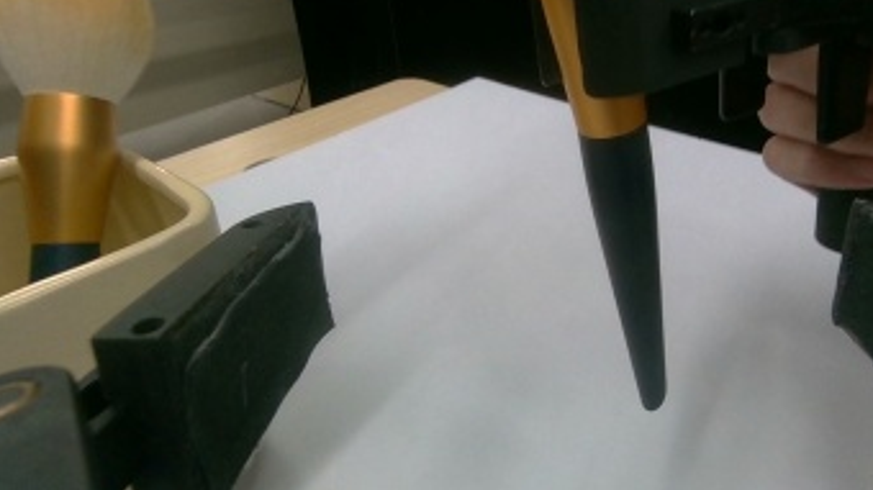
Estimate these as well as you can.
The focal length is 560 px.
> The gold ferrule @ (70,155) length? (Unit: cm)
~4.5 centimeters.
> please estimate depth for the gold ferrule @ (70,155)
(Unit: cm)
~16.8 centimeters.
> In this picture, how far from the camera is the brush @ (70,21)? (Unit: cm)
~16.3 centimeters.
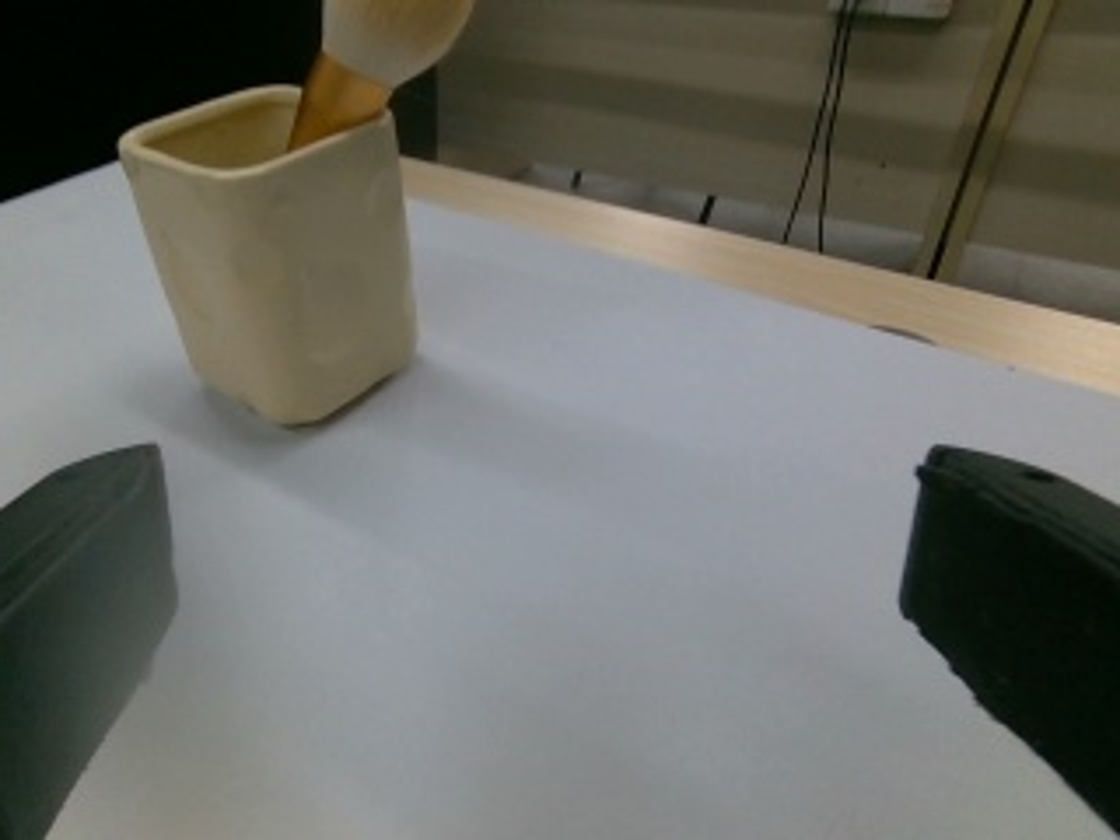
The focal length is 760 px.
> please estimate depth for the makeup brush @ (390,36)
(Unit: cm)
~24.1 centimeters.
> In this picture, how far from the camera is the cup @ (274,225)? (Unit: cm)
~25.0 centimeters.
